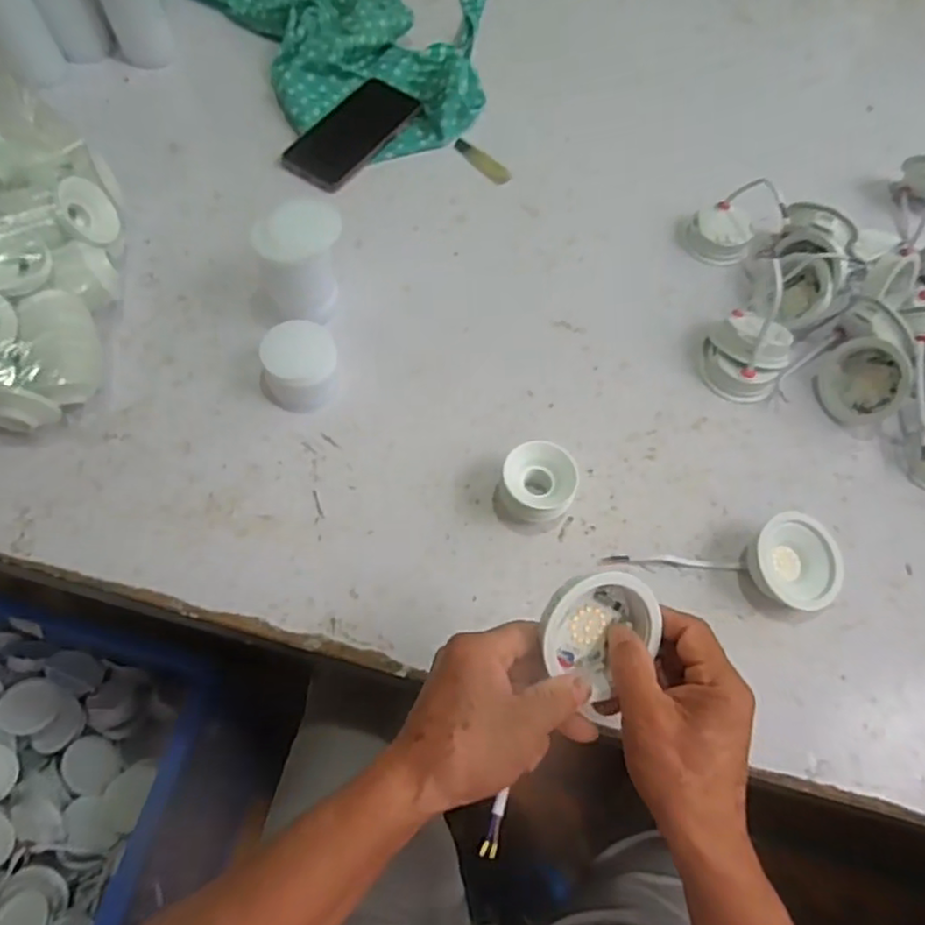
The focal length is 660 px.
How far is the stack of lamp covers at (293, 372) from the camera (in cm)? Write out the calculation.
Opposite edges: (298, 320), (298, 412)
Physical size across the view: about 7.9 cm
Size in the image = 412 - 320 = 92 px
Depth = focal length * physical size / size in the image = 660 * 7.9 / 92 = 56.7 cm
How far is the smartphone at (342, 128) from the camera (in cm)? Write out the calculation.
Opposite edges: (302, 179), (400, 90)
Physical size across the view: about 14.4 cm
Size in the image = sqrt((400 - 302)^2 + (179 - 90)^2) = 132 px
Depth = focal length * physical size / size in the image = 660 * 14.4 / 132 = 72.0 cm
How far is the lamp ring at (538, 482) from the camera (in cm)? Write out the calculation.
Opposite edges: (538, 440), (538, 524)
Physical size across the view: about 6.5 cm
Size in the image = 524 - 440 = 84 px
Depth = focal length * physical size / size in the image = 660 * 6.5 / 84 = 51.1 cm
